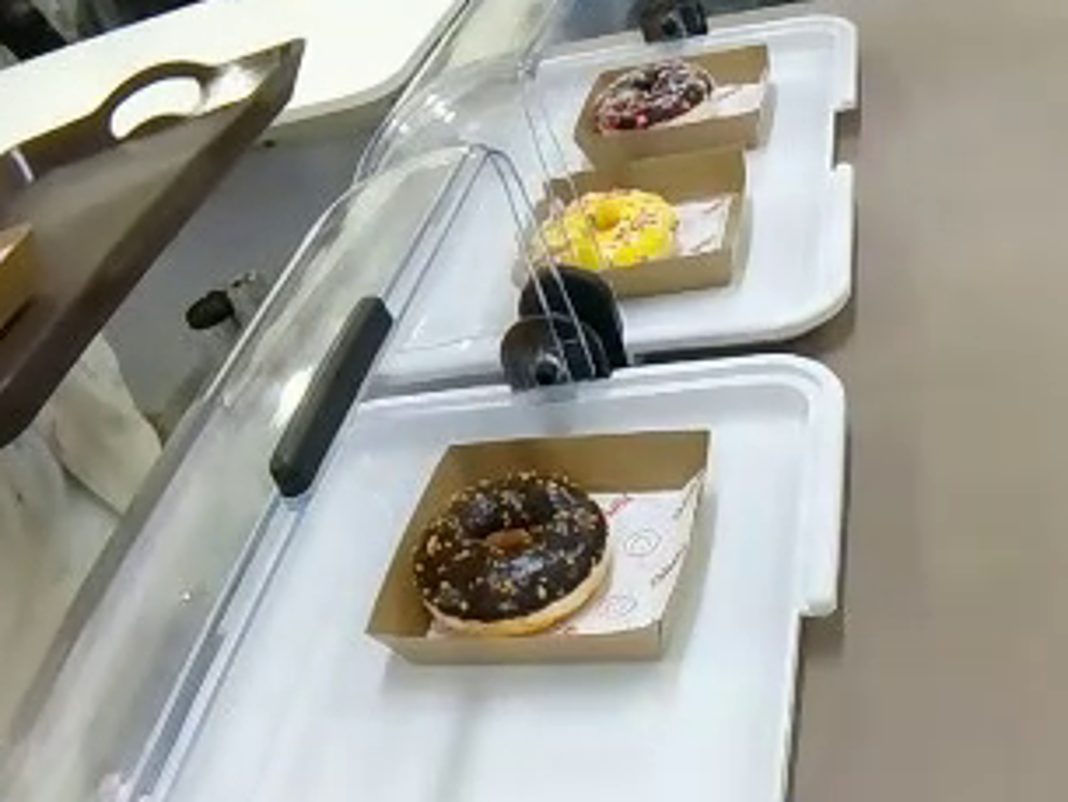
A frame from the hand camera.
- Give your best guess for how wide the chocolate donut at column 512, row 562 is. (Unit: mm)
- approximately 90 mm
